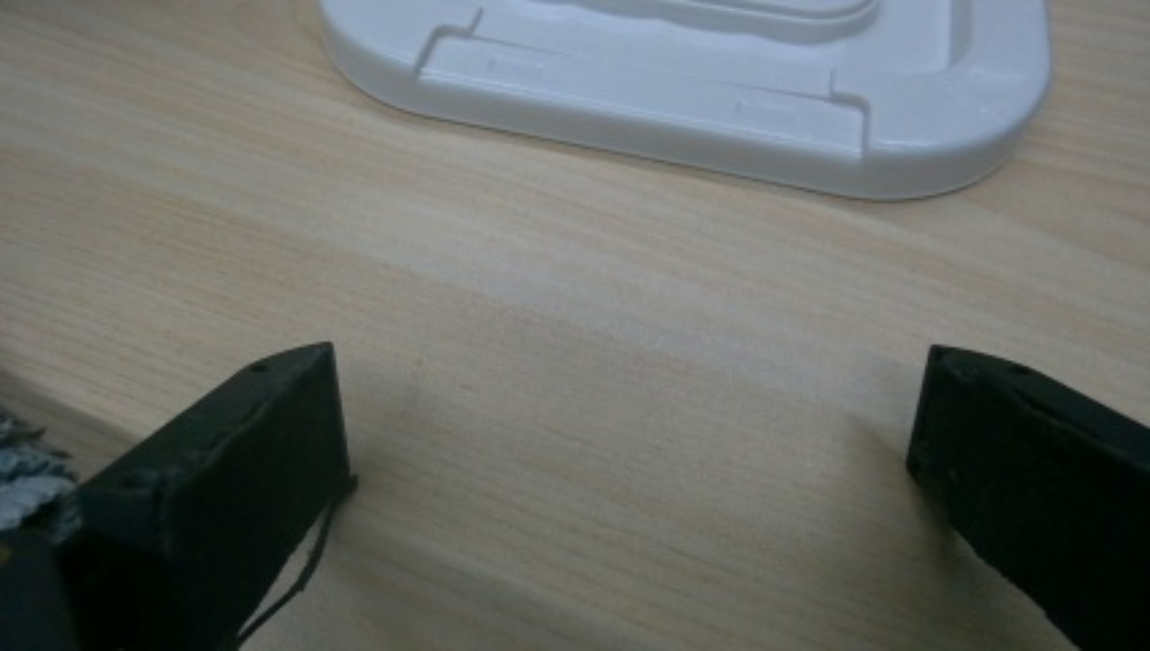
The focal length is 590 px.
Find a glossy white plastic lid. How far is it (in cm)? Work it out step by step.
Pixel: (855, 99)
Opposite edges: (381, 99), (1040, 99)
Apparent span = 1040 - 381 = 659 px
True span ≈ 14.0 cm
Depth = focal length × true span / apparent span = 590 × 14.0 / 659 = 12.5 cm
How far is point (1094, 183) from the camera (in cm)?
12.5
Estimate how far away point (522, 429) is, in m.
0.101
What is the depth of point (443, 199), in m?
0.123
